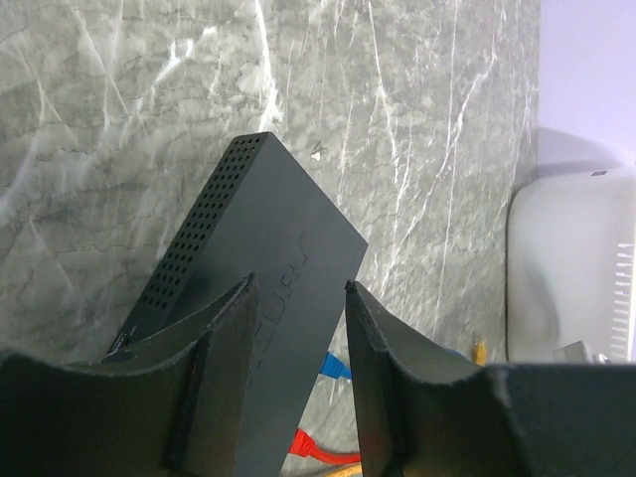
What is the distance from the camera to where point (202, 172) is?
17.5 cm

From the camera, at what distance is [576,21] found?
0.626 meters

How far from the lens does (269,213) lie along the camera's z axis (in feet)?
0.568

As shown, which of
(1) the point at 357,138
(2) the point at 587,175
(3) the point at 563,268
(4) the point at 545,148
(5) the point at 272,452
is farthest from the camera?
(4) the point at 545,148

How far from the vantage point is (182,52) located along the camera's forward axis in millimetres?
164

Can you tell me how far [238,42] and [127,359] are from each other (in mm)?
163

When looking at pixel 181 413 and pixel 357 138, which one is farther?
pixel 357 138

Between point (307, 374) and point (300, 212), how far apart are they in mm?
84

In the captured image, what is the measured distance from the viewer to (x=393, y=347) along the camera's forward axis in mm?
83

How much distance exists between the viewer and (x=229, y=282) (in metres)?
0.160

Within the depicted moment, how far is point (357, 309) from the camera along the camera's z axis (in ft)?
0.375

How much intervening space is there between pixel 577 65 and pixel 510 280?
388 millimetres

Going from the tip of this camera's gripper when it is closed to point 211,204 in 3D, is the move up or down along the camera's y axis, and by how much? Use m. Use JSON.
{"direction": "up", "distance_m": 0.033}

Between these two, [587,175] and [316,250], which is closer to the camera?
[316,250]

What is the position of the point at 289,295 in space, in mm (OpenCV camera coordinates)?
(-13, 26, 186)

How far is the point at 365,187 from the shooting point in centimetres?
27.6

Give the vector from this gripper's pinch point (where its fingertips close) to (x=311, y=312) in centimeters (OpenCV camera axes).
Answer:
(0.3, 1.9, 5.0)

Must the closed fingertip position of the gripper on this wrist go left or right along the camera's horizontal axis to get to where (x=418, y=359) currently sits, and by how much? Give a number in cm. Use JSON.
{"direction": "right", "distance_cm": 2.6}

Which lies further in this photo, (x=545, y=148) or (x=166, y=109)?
(x=545, y=148)

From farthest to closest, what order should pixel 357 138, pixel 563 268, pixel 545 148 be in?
pixel 545 148 → pixel 563 268 → pixel 357 138

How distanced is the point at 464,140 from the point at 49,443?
0.433 metres

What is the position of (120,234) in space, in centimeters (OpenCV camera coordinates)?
(-7.6, -0.3, 15.0)

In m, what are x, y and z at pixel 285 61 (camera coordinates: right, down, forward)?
(-0.017, -0.098, 0.210)

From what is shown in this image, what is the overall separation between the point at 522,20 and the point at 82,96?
2.039 ft

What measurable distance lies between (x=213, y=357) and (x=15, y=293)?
84mm

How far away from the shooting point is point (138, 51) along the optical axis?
150 millimetres

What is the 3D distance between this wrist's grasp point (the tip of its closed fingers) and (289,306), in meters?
0.040
